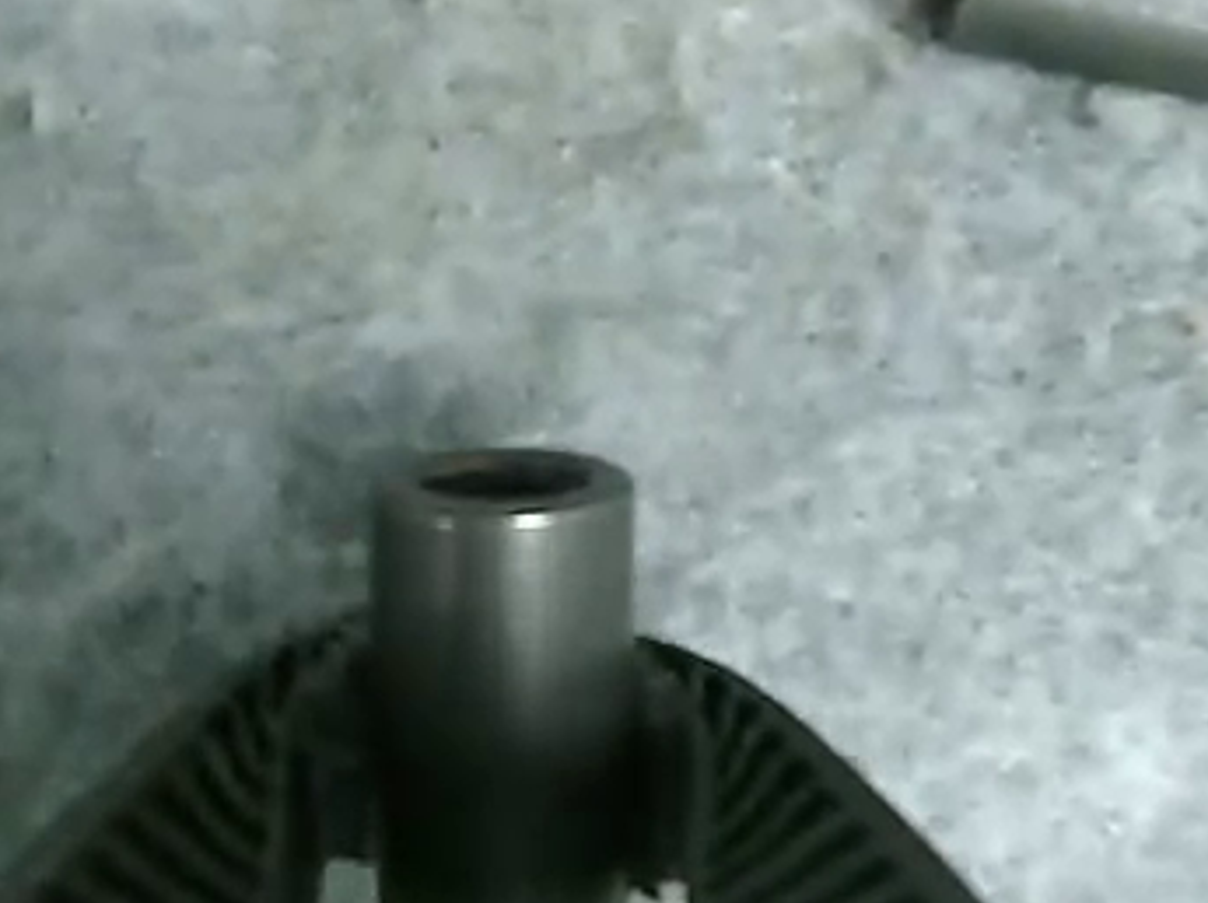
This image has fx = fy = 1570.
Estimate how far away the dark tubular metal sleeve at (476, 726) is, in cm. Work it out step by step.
Physical size ≈ 1.9 cm
Edge pixels: (372, 726), (635, 726)
Size in the image = 635 - 372 = 263 px
Distance from the camera = focal length · physical size / size in the image = 1570 · 1.9 / 263 = 11.3 cm
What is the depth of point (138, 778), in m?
0.103
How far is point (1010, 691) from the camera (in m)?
0.144
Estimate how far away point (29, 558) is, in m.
0.141
